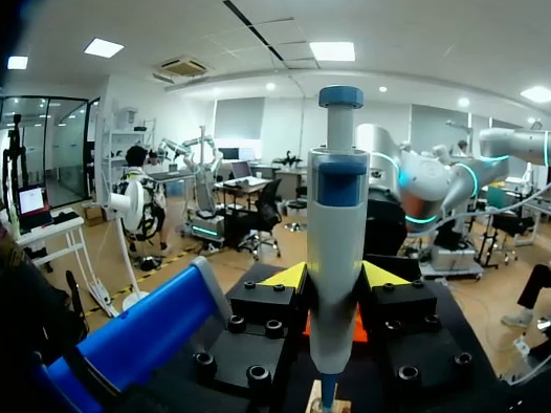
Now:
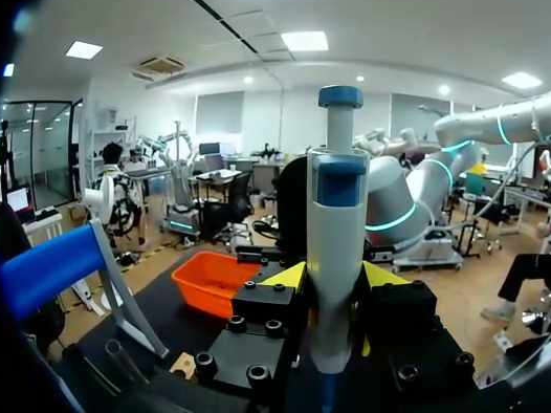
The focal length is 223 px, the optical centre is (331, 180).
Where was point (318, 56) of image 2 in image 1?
[344, 66]
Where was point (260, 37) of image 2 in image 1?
[287, 44]
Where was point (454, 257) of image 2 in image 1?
[475, 267]
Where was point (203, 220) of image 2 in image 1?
[227, 227]
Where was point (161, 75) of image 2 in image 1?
[183, 78]
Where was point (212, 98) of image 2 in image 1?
[232, 102]
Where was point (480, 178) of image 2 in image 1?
[499, 192]
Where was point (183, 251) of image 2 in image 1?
[207, 257]
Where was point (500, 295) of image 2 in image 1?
[519, 302]
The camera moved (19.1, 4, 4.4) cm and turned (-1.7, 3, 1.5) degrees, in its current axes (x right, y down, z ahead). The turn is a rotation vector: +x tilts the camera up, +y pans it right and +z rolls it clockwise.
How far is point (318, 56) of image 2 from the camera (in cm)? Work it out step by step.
Match in image 1: (344, 66)
Lens distortion: too large to triangulate
Depth ~ 325.3 cm
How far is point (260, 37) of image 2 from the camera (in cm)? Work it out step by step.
Match in image 1: (287, 44)
Lens distortion: too large to triangulate
Depth ~ 246.7 cm
